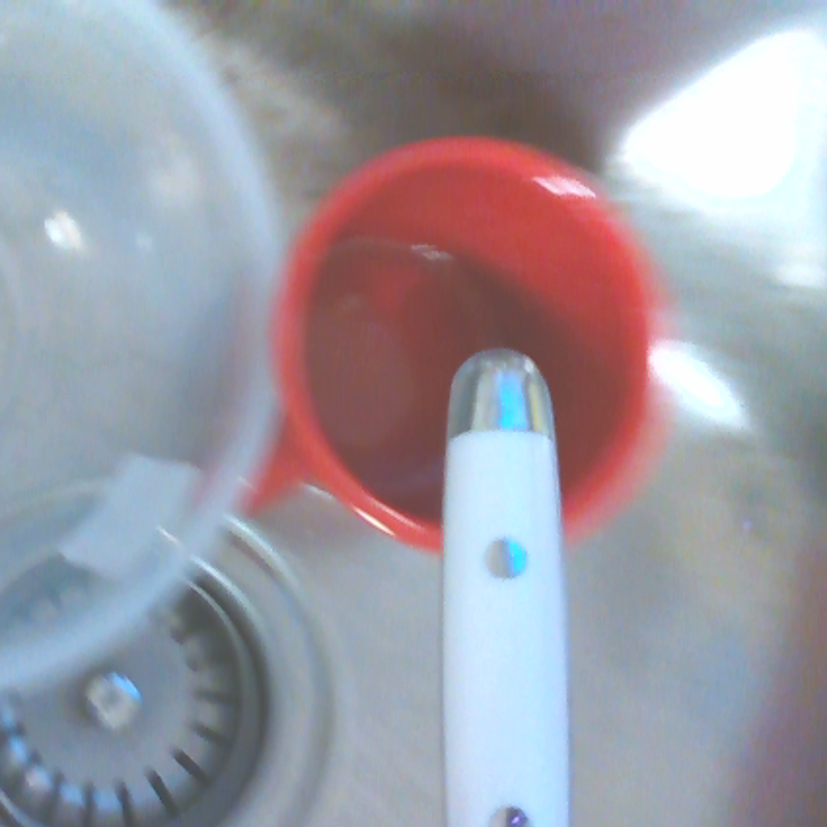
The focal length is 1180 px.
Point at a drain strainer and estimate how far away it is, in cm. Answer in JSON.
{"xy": [106, 711], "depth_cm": 31.9}
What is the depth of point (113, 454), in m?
0.287
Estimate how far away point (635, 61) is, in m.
0.257
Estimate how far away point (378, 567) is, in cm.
31.9
